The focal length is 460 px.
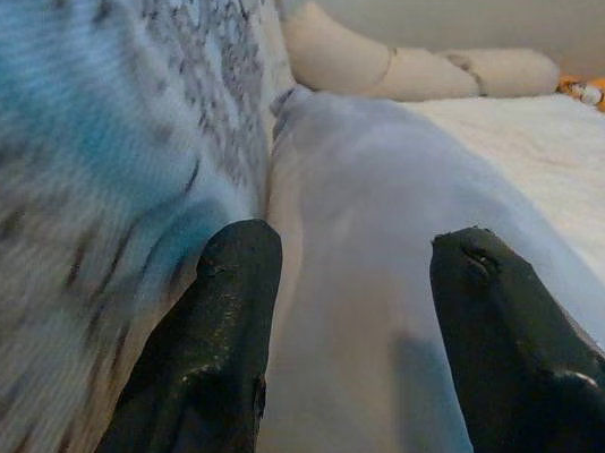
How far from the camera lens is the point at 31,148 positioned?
0.07 meters

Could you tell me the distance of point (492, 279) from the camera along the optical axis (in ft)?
0.25

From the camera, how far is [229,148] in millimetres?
175

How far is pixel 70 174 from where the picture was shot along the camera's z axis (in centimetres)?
7.1

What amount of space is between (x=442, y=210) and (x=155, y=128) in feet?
0.43

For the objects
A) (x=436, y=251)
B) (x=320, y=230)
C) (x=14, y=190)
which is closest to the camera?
(x=14, y=190)

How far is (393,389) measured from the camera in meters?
0.12

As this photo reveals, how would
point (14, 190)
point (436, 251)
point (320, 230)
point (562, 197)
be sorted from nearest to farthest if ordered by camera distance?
point (14, 190), point (436, 251), point (320, 230), point (562, 197)

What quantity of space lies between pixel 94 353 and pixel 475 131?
2.954 ft

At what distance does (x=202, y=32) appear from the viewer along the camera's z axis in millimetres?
155

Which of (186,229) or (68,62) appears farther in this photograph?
(186,229)

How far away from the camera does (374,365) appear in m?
0.13

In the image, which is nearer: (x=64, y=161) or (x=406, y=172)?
(x=64, y=161)

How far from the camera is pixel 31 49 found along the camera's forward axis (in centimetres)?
6.4

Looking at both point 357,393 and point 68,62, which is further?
point 357,393

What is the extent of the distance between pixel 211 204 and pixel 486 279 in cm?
7.0

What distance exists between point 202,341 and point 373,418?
63mm

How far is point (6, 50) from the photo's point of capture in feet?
0.20

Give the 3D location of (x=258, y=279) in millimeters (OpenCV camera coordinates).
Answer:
(-7, 9, 80)

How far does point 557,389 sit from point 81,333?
7.0 cm

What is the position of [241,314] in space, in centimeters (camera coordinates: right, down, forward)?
(-0.9, 1.3, 7.1)

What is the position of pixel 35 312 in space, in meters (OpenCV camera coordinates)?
(-0.039, 0.012, 0.068)
